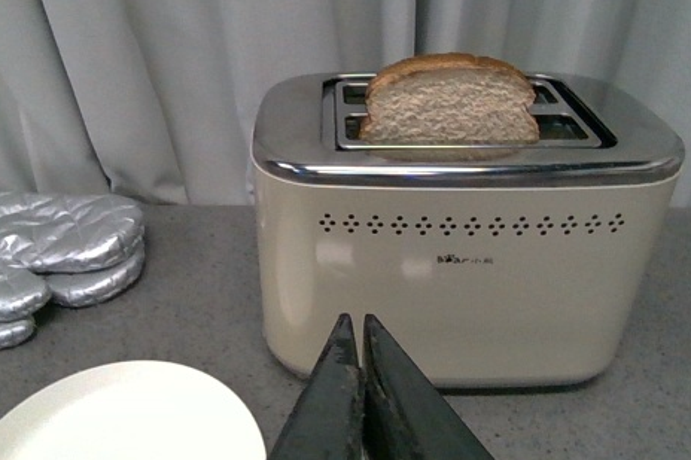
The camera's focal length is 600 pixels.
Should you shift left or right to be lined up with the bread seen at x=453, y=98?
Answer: right
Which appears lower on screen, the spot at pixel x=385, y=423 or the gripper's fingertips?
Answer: the spot at pixel x=385, y=423
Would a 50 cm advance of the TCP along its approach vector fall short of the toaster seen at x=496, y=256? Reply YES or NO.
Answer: NO
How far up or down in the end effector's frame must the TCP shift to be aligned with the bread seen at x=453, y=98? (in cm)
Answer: 5.1 down
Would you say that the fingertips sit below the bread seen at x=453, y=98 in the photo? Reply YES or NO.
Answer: YES
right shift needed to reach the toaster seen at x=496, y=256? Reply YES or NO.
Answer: YES
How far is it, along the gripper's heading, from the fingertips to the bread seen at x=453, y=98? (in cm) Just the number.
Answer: 24.2
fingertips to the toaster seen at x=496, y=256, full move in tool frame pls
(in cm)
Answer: 10.8 to the right, 13.2 down, 20.4 forward
